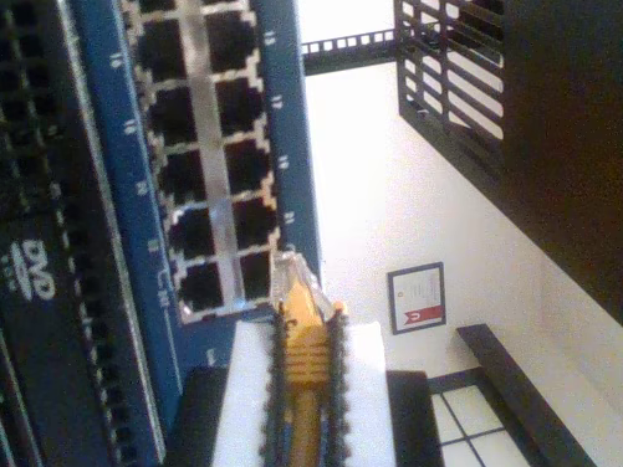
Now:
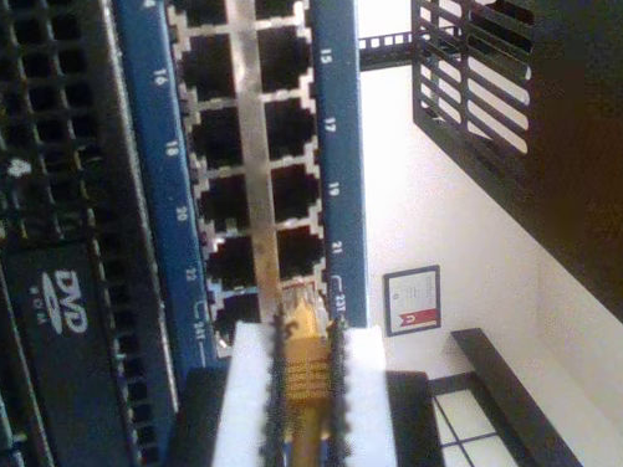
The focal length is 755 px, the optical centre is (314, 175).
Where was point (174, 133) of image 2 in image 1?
[131, 112]
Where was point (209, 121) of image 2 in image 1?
[164, 100]
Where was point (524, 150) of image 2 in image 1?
[500, 137]
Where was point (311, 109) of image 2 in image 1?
[258, 88]
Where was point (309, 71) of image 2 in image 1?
[254, 52]
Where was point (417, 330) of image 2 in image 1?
[422, 328]
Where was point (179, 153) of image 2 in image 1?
[137, 131]
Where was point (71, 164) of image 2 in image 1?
[34, 141]
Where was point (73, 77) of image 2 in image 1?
[33, 61]
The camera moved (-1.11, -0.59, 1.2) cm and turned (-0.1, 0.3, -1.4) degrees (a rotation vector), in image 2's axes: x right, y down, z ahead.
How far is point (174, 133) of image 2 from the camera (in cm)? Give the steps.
Same point in image 1: (131, 112)
Lens distortion: small
Without the rotation = (131, 112) rotated by (0.1, -0.3, 1.4) degrees = (128, 106)
Shift in x = 128 - 174 = -46 px
Pixels from centre = 128 - 314 = -186 px
Depth = (focal length * move right - pixels from centre * move ahead) / shift = (755 * (-1.11) - (-186) * 1.2) / (-46) = (-838.05 - (-223.2)) / (-46) = -614.85 / (-46) = 13.4 cm
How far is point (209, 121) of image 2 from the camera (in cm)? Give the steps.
Same point in image 1: (164, 100)
Lens distortion: small
Without the rotation = (164, 100) rotated by (0.1, -0.3, 1.4) degrees = (162, 95)
Shift in x = 162 - 209 = -47 px
Pixels from centre = 162 - 314 = -152 px
Depth = (focal length * move right - pixels from centre * move ahead) / shift = (755 * (-1.11) - (-152) * 1.2) / (-47) = (-838.05 - (-182.4)) / (-47) = -655.65 / (-47) = 13.9 cm
